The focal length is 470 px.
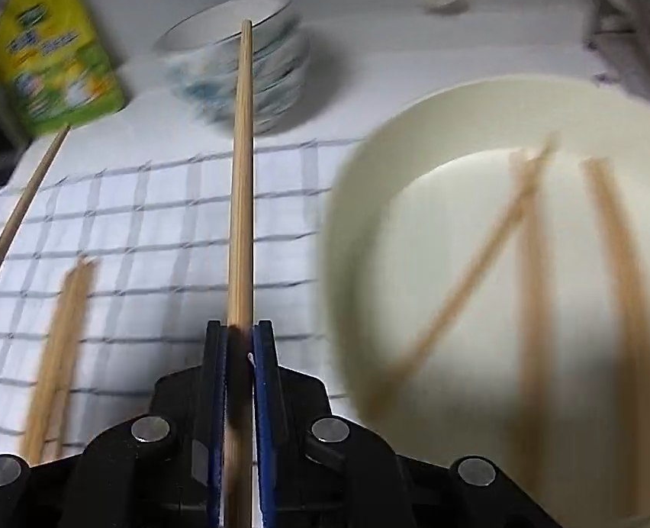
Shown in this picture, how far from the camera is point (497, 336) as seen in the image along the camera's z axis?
0.251 meters

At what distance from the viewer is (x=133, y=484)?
0.205ft

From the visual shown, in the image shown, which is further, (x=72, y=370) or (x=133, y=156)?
(x=133, y=156)

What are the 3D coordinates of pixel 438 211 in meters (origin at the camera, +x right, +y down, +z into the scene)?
(0.075, -0.033, 0.302)

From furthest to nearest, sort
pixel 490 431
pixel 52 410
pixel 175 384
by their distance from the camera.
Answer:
pixel 52 410 > pixel 490 431 > pixel 175 384

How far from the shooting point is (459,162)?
32.4 centimetres

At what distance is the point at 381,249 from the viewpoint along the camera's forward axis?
0.959ft

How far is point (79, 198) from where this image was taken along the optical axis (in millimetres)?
376

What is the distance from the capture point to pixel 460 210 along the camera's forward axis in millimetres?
301

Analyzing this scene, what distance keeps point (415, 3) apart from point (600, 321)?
1.165 ft

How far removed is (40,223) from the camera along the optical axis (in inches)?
14.58

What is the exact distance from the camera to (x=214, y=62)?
32.0cm

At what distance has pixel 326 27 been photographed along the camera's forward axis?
44.1 cm

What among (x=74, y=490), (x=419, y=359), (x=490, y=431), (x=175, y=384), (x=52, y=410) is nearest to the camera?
(x=74, y=490)

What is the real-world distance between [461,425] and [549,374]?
57mm

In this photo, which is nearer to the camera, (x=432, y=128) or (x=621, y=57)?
(x=432, y=128)

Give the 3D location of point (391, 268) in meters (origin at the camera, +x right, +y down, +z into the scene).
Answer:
(0.041, 0.003, 0.283)

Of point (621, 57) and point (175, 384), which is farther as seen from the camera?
point (621, 57)

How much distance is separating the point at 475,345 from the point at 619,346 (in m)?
0.091

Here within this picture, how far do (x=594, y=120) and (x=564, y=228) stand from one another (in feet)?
0.284

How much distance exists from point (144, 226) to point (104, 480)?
0.323 meters

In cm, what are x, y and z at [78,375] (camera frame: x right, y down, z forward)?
(-16.7, 8.1, 28.6)

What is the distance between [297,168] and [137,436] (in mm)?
306
